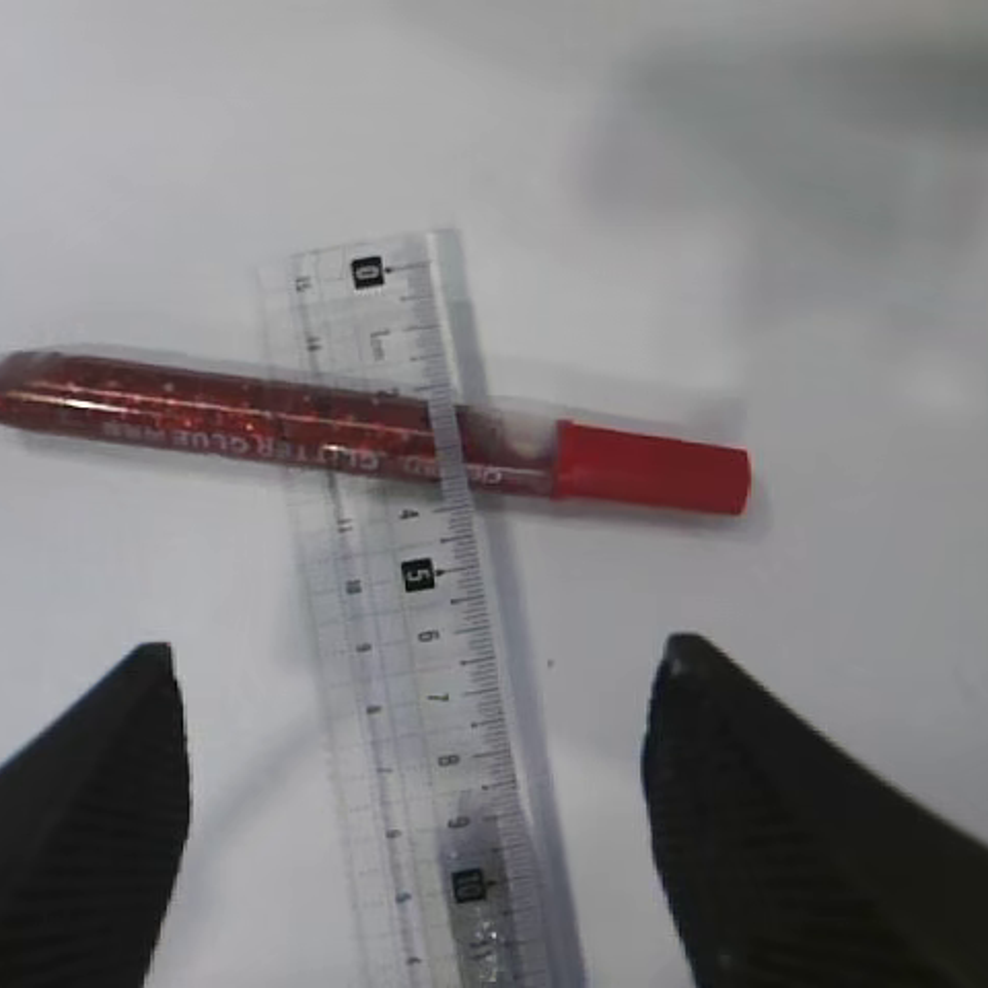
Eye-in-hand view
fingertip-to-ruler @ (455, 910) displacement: right 0.8 cm, down 6.6 cm, forward 2.3 cm
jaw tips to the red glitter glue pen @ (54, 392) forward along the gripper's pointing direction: 5.7 cm
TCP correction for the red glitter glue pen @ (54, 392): left 5.7 cm, up 1.4 cm
